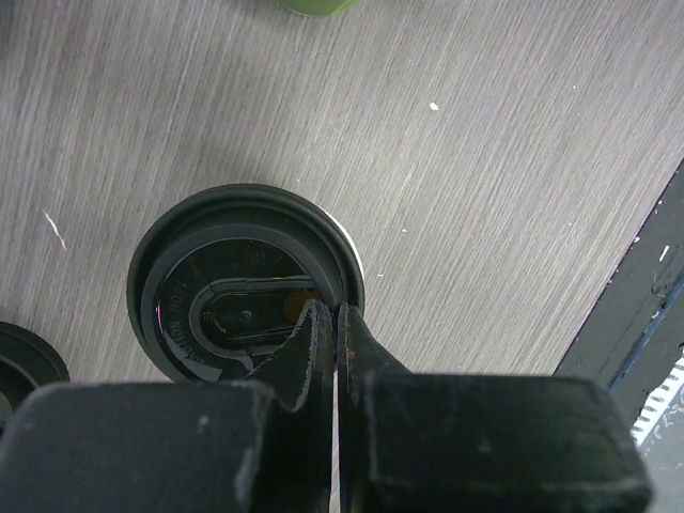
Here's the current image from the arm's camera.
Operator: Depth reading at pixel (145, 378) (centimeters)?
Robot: Approximately 28.4 centimeters
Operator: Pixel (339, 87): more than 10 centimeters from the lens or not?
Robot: Yes
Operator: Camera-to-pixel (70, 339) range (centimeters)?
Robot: Approximately 26.7 centimeters
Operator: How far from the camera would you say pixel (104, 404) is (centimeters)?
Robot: Approximately 3.3 centimeters
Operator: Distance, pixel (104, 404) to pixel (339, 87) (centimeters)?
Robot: Approximately 24.4 centimeters
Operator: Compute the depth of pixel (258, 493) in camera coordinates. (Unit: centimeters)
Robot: Approximately 3.3 centimeters
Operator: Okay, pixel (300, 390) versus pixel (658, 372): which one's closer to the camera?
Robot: Pixel (300, 390)
